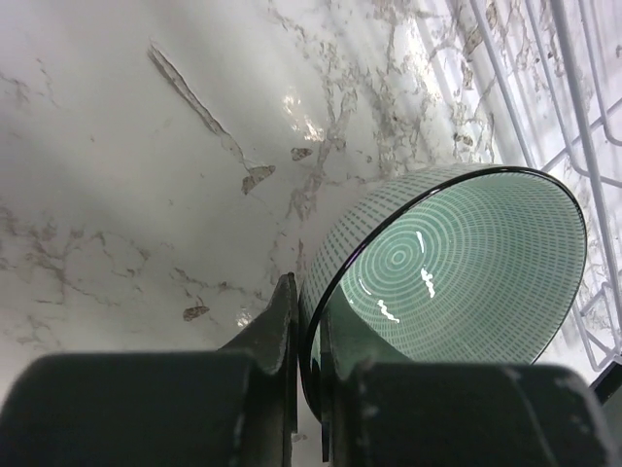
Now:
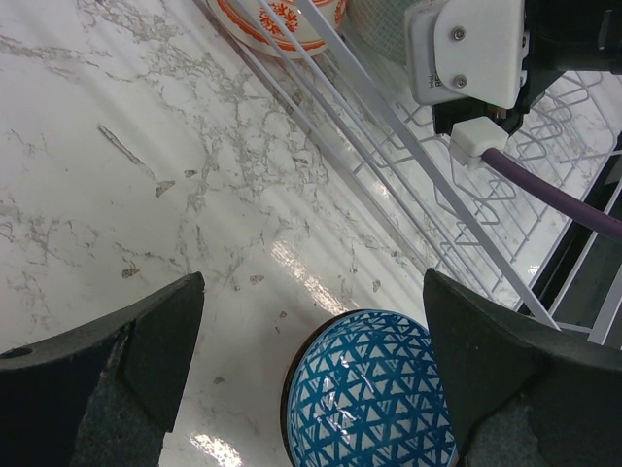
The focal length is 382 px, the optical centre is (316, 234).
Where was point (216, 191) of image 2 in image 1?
[335, 185]
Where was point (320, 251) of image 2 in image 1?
hidden
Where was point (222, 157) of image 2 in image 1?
[353, 126]
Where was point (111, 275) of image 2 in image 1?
[167, 317]
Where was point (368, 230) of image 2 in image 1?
hidden
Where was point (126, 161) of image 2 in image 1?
[198, 128]
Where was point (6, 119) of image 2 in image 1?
out of view
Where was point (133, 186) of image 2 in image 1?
[207, 174]
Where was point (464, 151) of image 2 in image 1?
moved
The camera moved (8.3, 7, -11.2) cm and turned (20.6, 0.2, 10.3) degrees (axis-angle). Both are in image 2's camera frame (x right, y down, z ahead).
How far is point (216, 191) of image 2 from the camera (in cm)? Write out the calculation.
Same point in image 1: (335, 185)
Lens distortion: small
Corrected for the turn = (335, 185) rotated by (-20.6, -0.2, -10.3) degrees = (337, 321)
Disparity in y = 321 - 191 = 130 px
Pixels from centre = 321 - 234 = 87 px
Depth = (focal length * move down - pixels from centre * move ahead) / disparity = (382 * 7 - 87 * (-11.2)) / 130 = (2674 - (-974.4)) / 130 = 3648.4 / 130 = 28.1 cm
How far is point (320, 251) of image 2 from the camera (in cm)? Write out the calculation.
Same point in image 1: hidden, so can't triangulate
Estimated depth ≈ 30.7 cm
